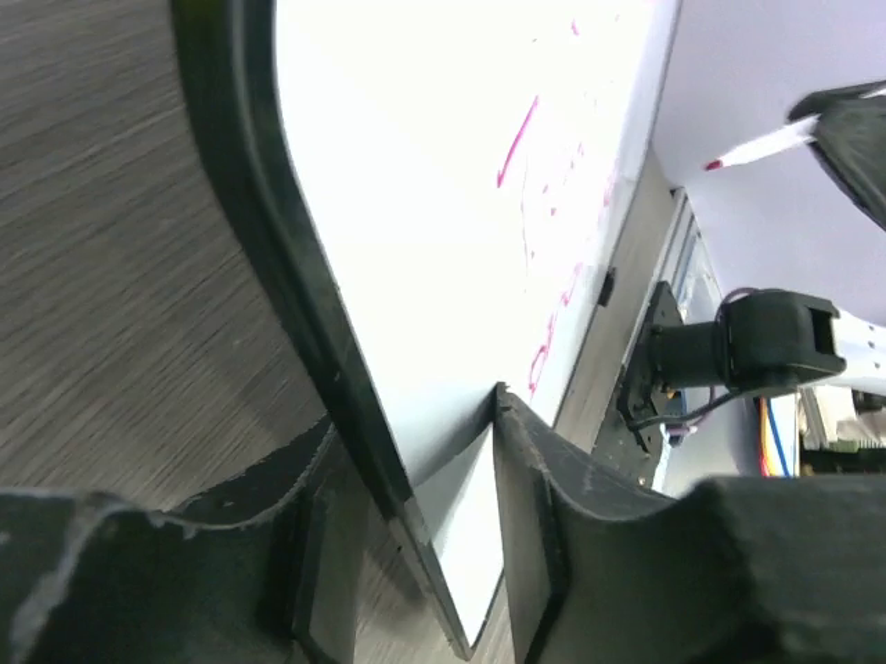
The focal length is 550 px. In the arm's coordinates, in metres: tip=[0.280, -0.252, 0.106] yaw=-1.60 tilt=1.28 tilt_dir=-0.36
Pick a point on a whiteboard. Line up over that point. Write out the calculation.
Whiteboard: at (465, 139)
Going straight down, the gripper lands at: (432, 401)
Error right in the image ≈ -0.041 m (measured parallel to the ground, though from here the point appears right of the landing spot)
Error up in the image ≈ 0.040 m
Image right, in the arm's axes = (cos(yaw), sin(yaw)) = (cos(-1.60), sin(-1.60)) = (-0.029, -1.000)
Image up, in the arm's axes = (-sin(yaw), cos(yaw)) = (1.000, -0.029)
Move = error right * image right + error up * image up = -0.041 * (-0.029, -1.000) + 0.040 * (1.000, -0.029) = (0.041, 0.040) m
Target = tip + move = (0.280, -0.252) + (0.041, 0.040) = (0.321, -0.212) m
Length of the move = sqrt(0.041^2 + 0.040^2) = 0.057 m
Already lined up (within 0.02 m)? 0.057 >= 0.02, so no
